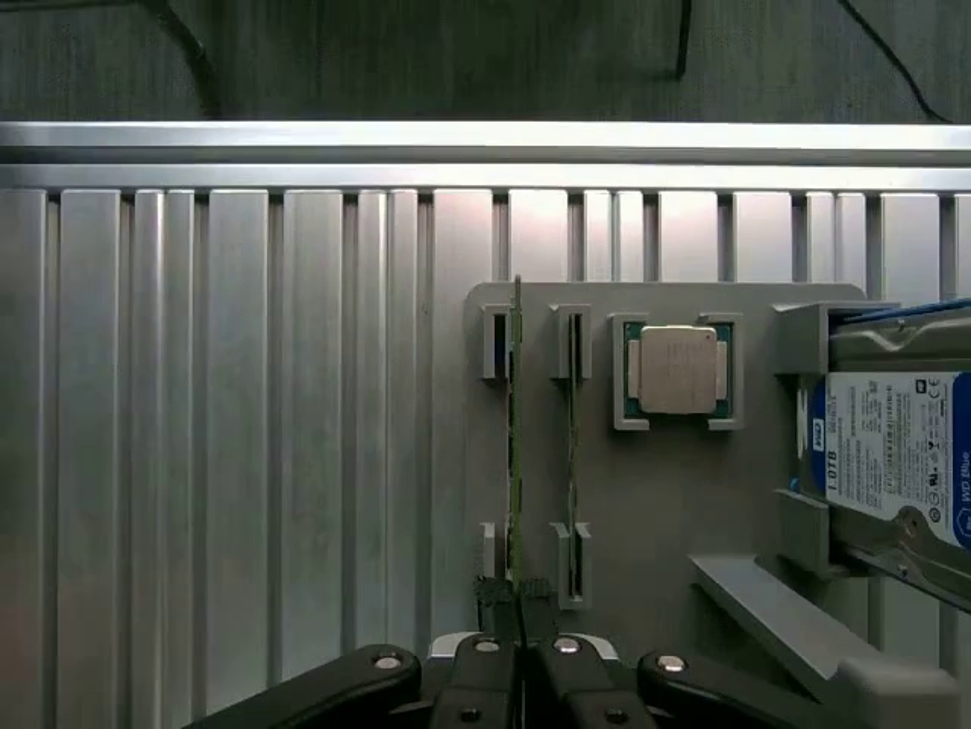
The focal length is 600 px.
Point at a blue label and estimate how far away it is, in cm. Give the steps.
Location: (962, 383)
Edge pixels: (961, 374), (961, 542)
Size in pixels = 542 - 374 = 168 px
True size ≈ 5.7 cm
Depth = focal length × true size / size in pixels = 600 × 5.7 / 168 = 20.4 cm
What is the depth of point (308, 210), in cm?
31.5
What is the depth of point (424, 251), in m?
0.317
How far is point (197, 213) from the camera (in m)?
0.318
